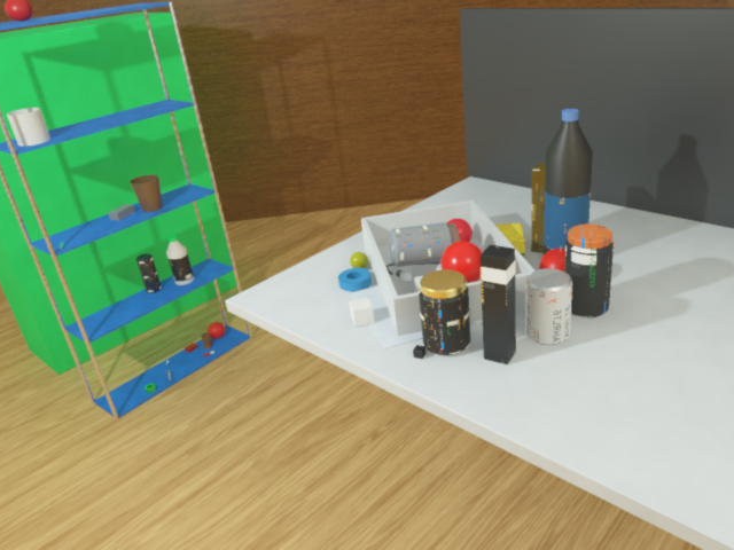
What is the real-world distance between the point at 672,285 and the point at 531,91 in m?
0.64

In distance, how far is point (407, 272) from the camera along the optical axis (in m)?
1.27

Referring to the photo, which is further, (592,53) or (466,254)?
(592,53)

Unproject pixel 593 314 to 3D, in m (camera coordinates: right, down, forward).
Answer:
(0.397, 0.069, 1.088)

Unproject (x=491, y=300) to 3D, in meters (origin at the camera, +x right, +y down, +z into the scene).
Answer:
(0.192, 0.040, 0.968)

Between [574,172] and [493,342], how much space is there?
0.39m

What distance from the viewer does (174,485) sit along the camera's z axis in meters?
1.89

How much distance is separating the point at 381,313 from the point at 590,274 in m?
0.38

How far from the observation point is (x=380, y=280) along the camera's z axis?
4.081 ft

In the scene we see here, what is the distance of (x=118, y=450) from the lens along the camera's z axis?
2053 millimetres

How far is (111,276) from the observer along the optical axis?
2524 millimetres

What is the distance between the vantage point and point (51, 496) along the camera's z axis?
1.91 metres

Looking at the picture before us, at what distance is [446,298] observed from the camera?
3.268ft

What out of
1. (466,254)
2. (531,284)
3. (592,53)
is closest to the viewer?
(531,284)

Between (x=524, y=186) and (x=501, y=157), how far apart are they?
100mm

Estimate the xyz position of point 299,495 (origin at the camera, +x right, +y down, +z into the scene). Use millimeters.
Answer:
(-184, 614, 1786)

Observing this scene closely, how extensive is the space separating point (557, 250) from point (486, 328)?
0.28m

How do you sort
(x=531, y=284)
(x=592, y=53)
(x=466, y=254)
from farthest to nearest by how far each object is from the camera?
1. (x=592, y=53)
2. (x=466, y=254)
3. (x=531, y=284)

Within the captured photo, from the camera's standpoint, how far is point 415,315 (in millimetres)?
1105

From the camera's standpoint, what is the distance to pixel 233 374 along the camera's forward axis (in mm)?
2346

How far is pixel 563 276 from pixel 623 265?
0.30 meters

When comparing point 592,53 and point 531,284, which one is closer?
point 531,284
